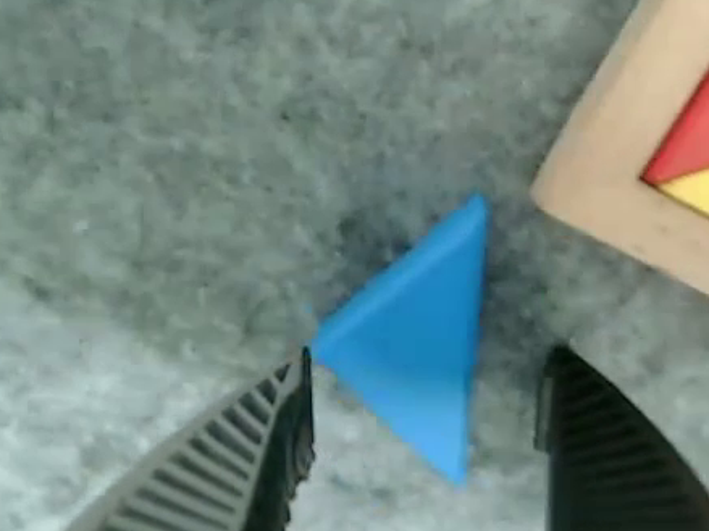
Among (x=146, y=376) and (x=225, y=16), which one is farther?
(x=146, y=376)

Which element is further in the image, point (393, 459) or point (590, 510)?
point (393, 459)

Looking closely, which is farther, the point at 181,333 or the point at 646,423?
the point at 181,333

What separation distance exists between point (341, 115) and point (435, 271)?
2.7 centimetres

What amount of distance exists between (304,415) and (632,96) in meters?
0.07

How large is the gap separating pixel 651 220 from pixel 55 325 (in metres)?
0.09

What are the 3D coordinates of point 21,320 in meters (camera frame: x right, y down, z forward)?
(-0.053, 0.009, 0.120)

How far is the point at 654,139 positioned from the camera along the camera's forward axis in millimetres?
96

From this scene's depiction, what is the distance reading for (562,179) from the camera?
9.8cm

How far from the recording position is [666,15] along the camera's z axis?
0.09 meters

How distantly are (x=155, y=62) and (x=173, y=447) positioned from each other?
5.2cm

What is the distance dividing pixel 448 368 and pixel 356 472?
3.0 cm

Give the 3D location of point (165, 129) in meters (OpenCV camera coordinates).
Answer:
(-0.027, -0.019, 0.105)

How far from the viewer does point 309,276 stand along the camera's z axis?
0.12m

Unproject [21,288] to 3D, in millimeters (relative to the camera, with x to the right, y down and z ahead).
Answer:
(-52, 3, 117)

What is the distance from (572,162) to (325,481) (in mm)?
72

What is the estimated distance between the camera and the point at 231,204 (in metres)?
0.11

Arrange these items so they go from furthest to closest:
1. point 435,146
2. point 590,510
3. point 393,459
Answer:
point 393,459 → point 435,146 → point 590,510

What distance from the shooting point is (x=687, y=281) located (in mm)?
105

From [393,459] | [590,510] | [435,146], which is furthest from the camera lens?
[393,459]

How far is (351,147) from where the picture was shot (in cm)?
10.6

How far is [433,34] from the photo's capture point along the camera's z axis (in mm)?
99

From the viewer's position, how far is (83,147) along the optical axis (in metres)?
0.11
